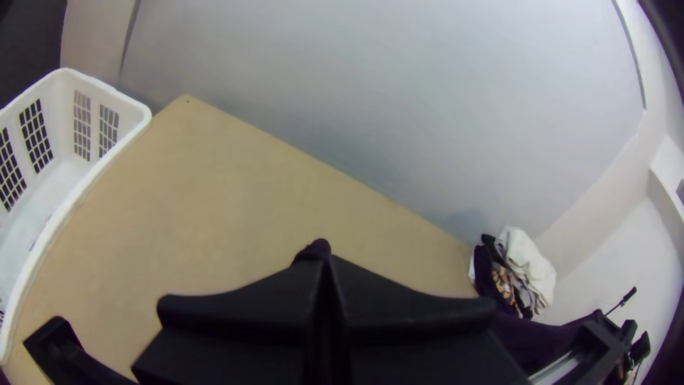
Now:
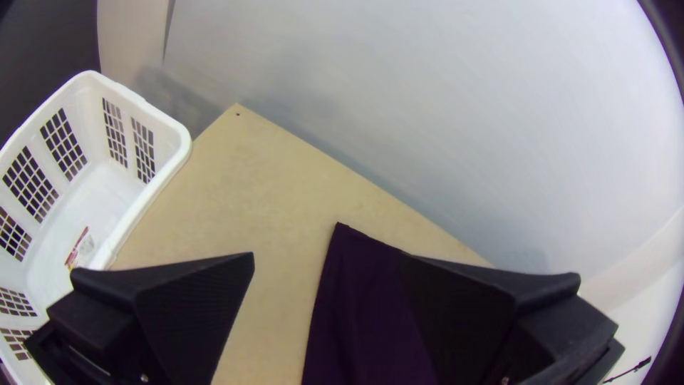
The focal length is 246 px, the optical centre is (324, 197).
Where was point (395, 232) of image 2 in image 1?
[324, 185]
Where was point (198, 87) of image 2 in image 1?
[151, 92]
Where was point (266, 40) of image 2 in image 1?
[210, 45]
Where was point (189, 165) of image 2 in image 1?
[150, 133]
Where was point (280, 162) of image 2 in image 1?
[222, 133]
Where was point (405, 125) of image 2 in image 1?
[325, 104]
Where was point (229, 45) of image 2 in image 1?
[180, 51]
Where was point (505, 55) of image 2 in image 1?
[403, 33]
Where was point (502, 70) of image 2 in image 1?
[402, 46]
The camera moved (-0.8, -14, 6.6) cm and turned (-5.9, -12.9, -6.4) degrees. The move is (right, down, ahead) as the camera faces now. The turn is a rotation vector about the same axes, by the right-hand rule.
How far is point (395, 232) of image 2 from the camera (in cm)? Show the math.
Same point in image 1: (324, 185)
Lens distortion: small
Corrected for the turn = (324, 185) rotated by (5.9, 12.9, 6.4) degrees = (383, 162)
Disparity in y = 162 − 232 = -70 px
Pixels from centre = 162 − 197 = -35 px
Depth = (focal length × move down − pixels from centre × move ahead) / disparity = (246 × (-14) − (-35) × 6.6) / (-70) = (-3444 − (-231)) / (-70) = -3213 / (-70) = 45.9 cm
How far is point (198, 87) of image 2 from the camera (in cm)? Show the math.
Same point in image 1: (151, 92)
Lens distortion: too large to triangulate
Depth by eye ≈ 59.5 cm
